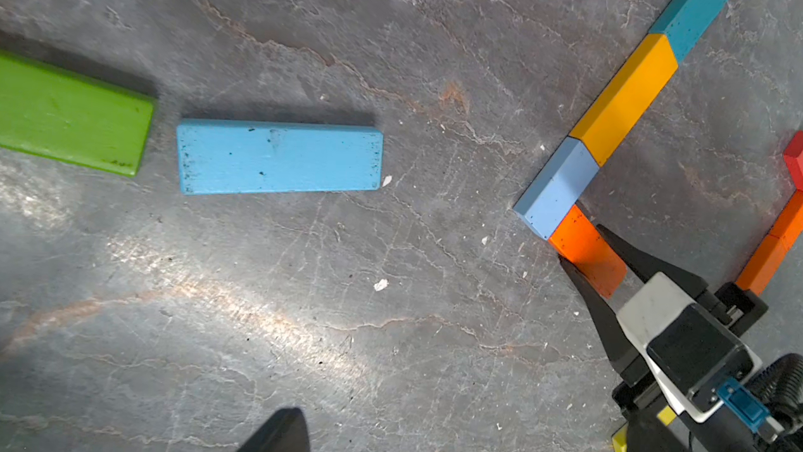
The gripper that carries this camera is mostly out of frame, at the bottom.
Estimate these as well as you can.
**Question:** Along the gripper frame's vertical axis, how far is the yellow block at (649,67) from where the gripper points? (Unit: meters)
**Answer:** up 0.030

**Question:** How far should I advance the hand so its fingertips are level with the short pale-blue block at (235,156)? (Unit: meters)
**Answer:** 0.110

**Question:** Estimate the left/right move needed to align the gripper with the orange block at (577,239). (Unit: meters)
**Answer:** right 0.082

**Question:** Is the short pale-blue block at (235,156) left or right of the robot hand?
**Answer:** left

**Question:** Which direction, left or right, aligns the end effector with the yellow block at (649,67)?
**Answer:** right

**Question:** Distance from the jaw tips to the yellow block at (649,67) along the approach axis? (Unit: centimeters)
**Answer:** 23.0

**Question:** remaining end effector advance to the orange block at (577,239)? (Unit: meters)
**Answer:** 0.193

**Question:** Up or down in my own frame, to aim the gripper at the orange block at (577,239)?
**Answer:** down

